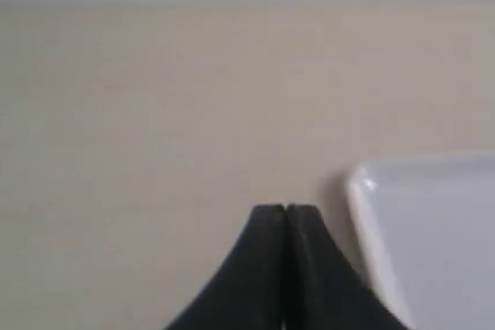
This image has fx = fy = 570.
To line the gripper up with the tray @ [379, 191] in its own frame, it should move 6.3 cm right and 12.6 cm down.
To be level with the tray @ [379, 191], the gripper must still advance 23.9 cm.
